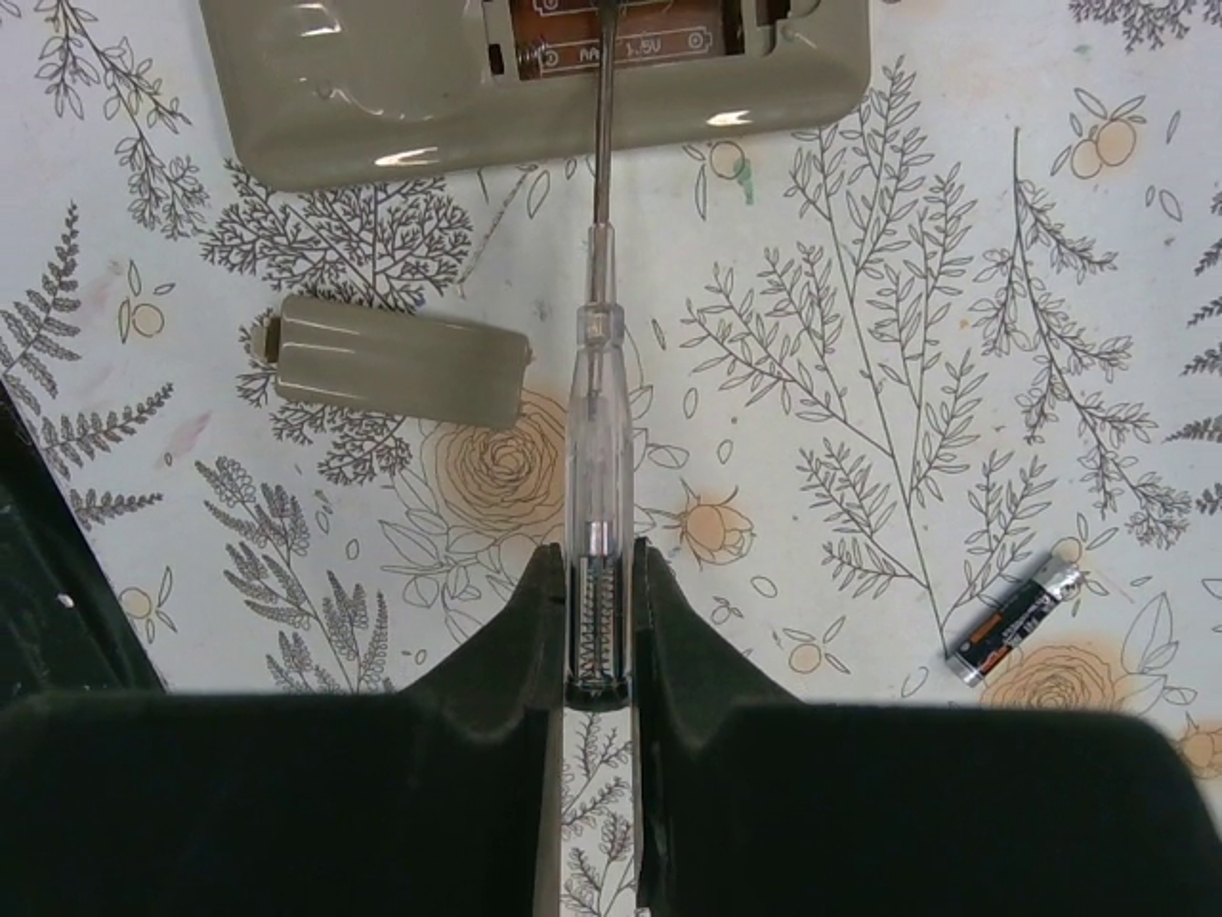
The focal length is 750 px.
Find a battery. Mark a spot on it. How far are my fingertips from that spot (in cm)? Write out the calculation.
Where the fingertips would meet: pixel (604, 563), depth ≈ 14.9 cm
Battery: pixel (1058, 581), depth ≈ 19.8 cm
Forward = object depth − fingertip depth = 19.8 − 14.9 = 4.9 cm
Right of the fingertips ≈ 12.1 cm
Down from the fingertips ≈ 1.1 cm
Distance = √(forward² + right² + down²) = √(4.9² + 12.1² + 1.1²) = 13.1 cm
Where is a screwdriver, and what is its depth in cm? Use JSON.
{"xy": [600, 415], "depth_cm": 13.1}
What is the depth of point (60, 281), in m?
0.169
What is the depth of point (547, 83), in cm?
14.6
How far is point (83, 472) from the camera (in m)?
0.181
